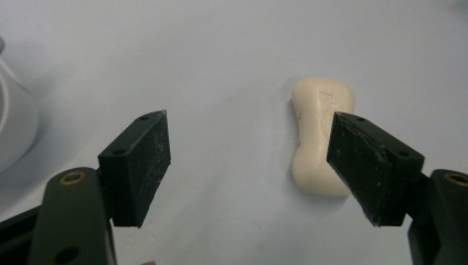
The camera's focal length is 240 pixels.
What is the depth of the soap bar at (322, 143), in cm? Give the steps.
Physical span ≈ 8.5 cm
Edges: (322, 193), (324, 78)
Span in the image = √((324 - 322)² + (193 - 78)²) = 115 px
Distance = focal length · physical span / span in the image = 240 · 8.5 / 115 = 17.7 cm
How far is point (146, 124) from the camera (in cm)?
9.0
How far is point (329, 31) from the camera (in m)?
0.236
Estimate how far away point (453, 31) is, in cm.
25.0
